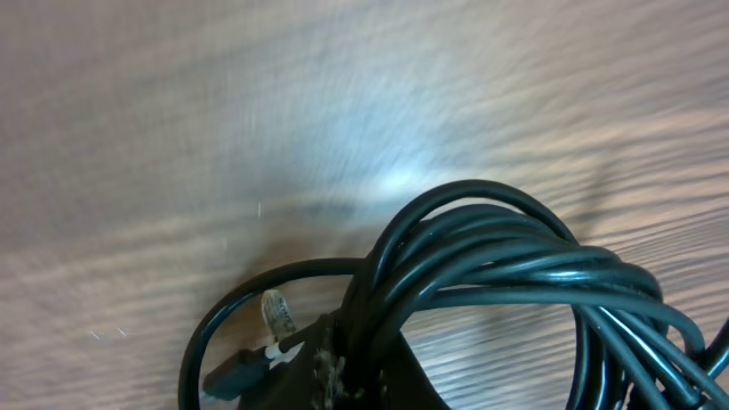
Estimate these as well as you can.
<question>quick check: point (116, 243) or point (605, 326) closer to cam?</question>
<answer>point (605, 326)</answer>
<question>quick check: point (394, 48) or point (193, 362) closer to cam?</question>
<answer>point (193, 362)</answer>
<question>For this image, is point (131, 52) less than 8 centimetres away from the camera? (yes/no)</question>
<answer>no</answer>
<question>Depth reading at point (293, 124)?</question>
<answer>16.0 centimetres</answer>
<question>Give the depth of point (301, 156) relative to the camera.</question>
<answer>16.0 centimetres</answer>
